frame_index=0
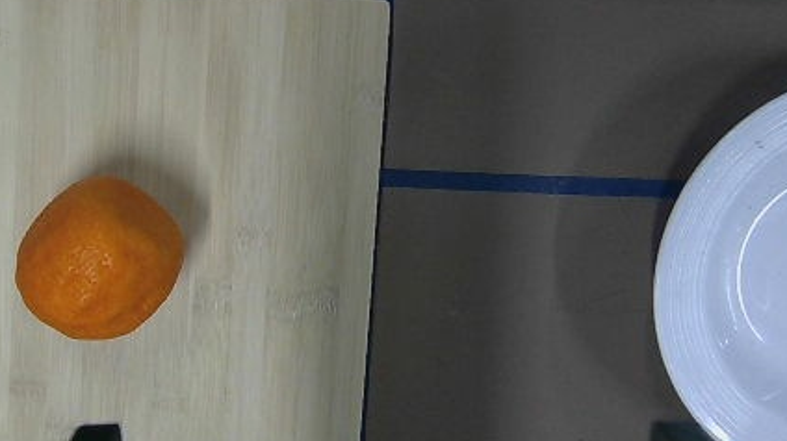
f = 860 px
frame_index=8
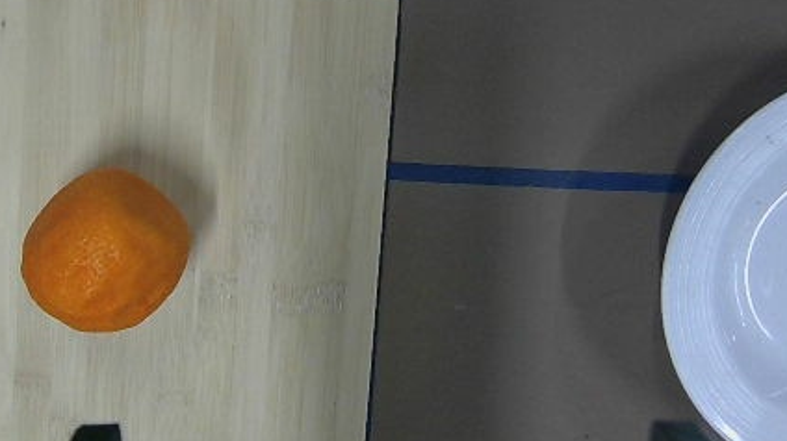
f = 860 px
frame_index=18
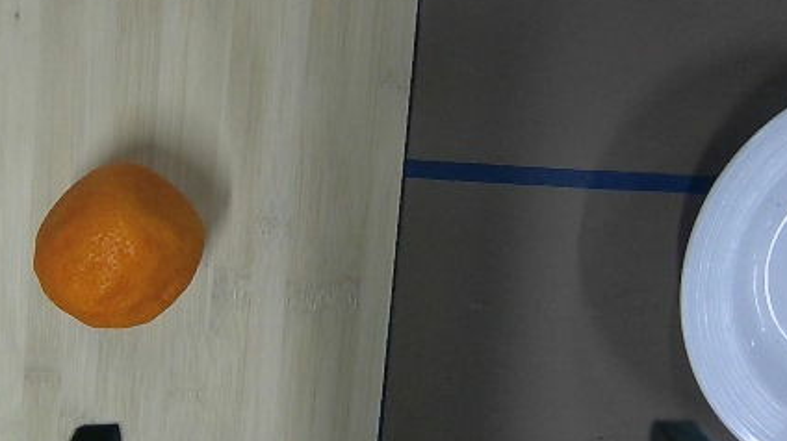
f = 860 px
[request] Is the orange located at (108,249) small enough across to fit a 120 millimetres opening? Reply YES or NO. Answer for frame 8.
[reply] YES.
